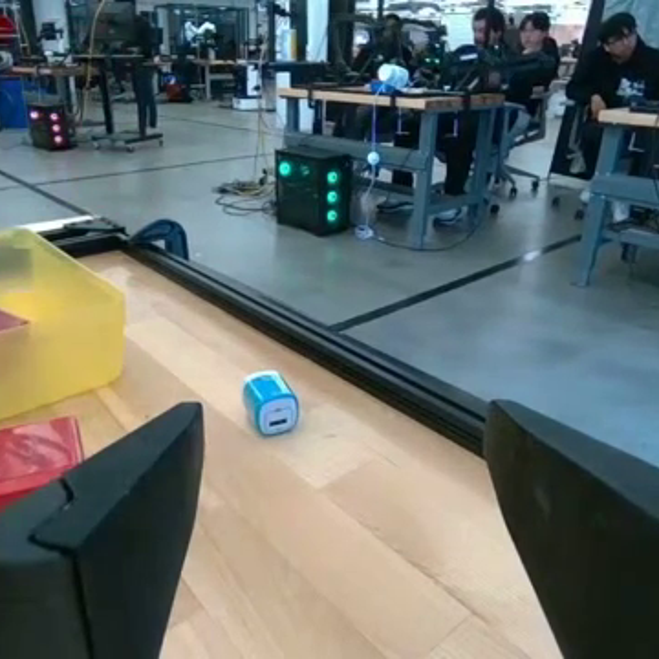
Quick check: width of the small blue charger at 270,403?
approx. 0.036 m
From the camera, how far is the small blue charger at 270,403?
approx. 0.382 m
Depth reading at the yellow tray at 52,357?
approx. 0.426 m
